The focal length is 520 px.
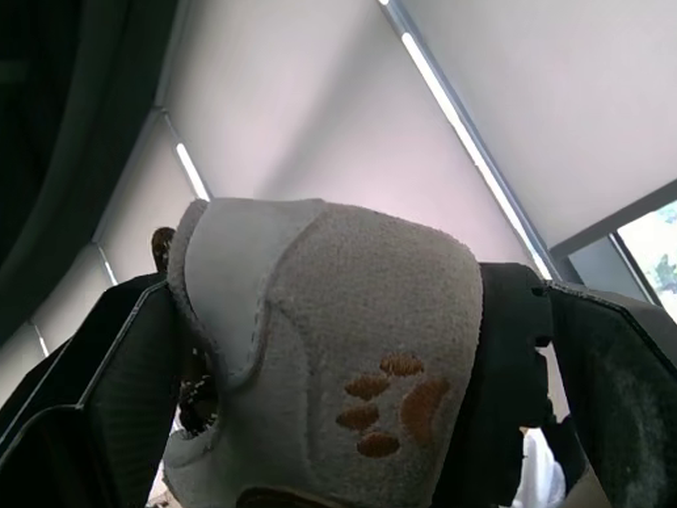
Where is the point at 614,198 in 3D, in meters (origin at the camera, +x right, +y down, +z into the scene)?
(0.513, -0.103, 0.956)

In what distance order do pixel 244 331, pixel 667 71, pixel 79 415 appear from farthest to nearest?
pixel 667 71 → pixel 244 331 → pixel 79 415

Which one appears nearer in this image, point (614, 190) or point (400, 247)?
point (400, 247)

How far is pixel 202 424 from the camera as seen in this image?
92 mm

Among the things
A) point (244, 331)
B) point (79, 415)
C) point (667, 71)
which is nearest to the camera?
point (79, 415)

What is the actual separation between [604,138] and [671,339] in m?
0.993

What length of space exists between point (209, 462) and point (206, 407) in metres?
0.012

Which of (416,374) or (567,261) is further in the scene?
(567,261)

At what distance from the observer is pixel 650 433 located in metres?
0.070

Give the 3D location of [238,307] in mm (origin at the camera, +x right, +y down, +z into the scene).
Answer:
(-17, 9, 85)

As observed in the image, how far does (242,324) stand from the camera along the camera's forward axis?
0.084 metres

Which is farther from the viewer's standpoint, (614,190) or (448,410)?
(614,190)

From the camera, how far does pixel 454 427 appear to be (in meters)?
0.083

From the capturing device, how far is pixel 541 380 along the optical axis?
0.081m

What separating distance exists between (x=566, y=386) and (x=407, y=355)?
3.7 cm

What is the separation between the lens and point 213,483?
9.5 cm

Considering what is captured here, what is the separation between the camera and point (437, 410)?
0.268ft

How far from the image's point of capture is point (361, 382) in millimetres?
80

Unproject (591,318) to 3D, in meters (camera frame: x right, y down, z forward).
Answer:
(0.044, 0.011, 0.089)

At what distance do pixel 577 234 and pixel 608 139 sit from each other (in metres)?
0.188

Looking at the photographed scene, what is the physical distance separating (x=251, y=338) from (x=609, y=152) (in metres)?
1.016

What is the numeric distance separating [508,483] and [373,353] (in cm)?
3.2

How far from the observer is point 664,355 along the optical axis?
70mm
